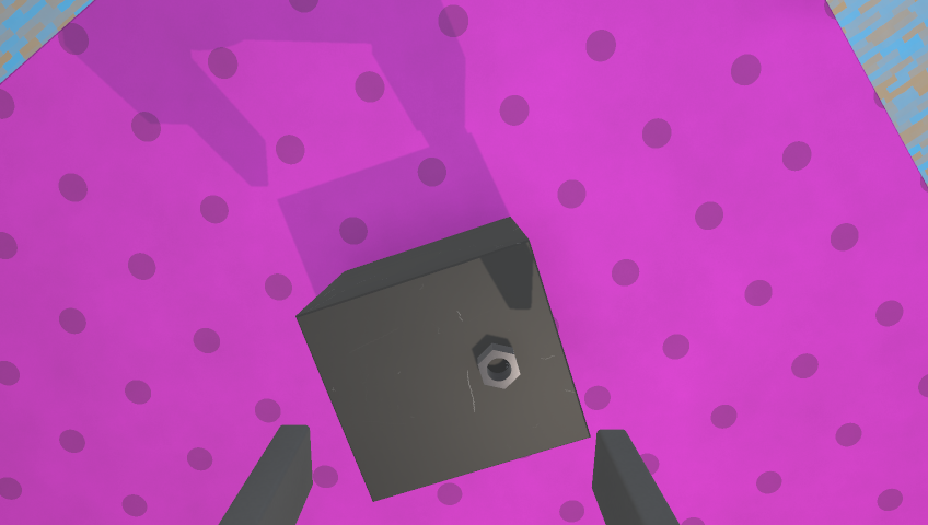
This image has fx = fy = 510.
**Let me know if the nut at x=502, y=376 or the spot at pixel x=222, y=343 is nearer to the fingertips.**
the nut at x=502, y=376

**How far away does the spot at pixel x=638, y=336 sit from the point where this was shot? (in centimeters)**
31.6 cm

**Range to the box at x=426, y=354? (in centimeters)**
22.1 cm

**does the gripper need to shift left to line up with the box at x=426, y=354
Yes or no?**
yes

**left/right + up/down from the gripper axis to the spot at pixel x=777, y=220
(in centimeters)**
19.2 cm to the right, 4.6 cm up

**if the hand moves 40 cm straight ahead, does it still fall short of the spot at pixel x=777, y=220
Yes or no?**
no

